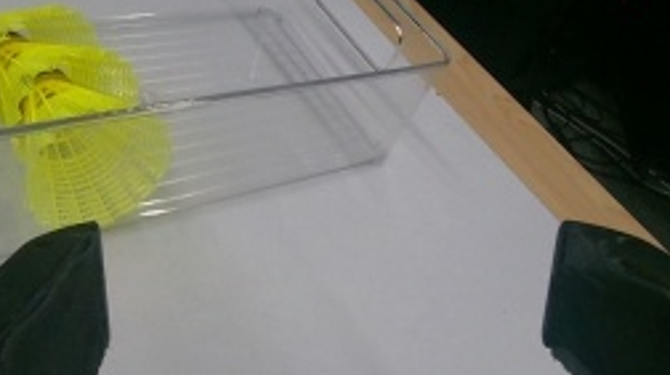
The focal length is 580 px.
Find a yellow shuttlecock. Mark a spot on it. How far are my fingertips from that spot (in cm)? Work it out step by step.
Where the fingertips would meet: at (321, 248), depth ~ 11.2 cm
Yellow shuttlecock: at (46, 75), depth ~ 23.9 cm
Ahead = object depth - fingertip depth = 23.9 - 11.2 = 12.7 cm
Right of the fingertips ~ -10.4 cm
Down from the fingertips ~ -6.4 cm
Distance = sqrt(ahead**2 + right**2 + down**2) = sqrt(12.7**2 + (-10.4)**2 + (-6.4)**2) = 17.6 cm
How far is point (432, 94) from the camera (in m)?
0.41
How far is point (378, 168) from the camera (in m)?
0.35
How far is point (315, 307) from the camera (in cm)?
27.4
